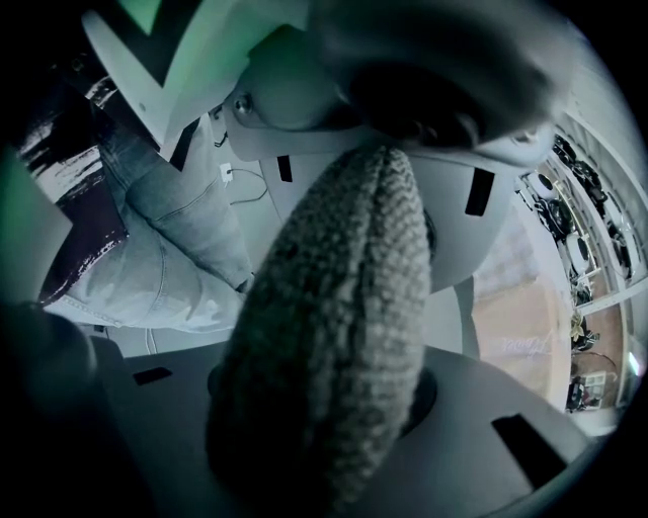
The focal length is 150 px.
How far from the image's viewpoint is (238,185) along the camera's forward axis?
107.1cm

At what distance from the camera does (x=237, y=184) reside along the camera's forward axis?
42.27 inches

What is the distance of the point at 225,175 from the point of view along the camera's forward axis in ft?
3.520

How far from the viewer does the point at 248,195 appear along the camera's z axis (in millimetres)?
1054
